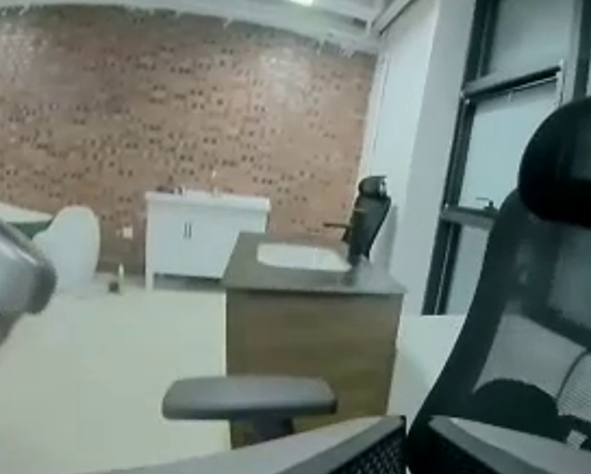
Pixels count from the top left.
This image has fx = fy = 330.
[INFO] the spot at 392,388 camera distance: 3 ft.
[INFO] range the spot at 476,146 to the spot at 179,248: 8 ft.
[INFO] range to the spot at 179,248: 9 ft.
